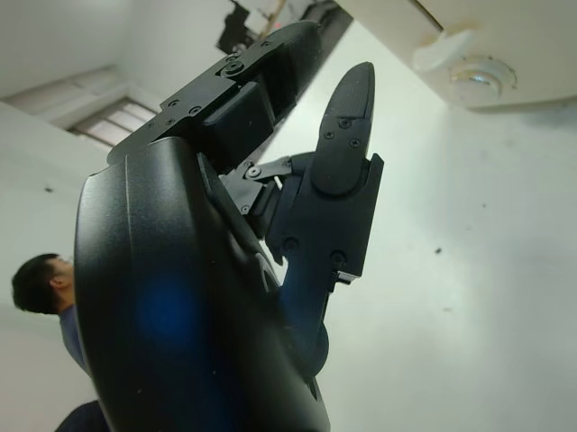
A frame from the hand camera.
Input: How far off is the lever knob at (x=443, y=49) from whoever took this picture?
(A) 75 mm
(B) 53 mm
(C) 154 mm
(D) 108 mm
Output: C
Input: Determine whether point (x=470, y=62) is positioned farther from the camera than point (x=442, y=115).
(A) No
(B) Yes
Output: A
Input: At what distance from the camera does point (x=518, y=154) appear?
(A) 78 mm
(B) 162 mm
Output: B
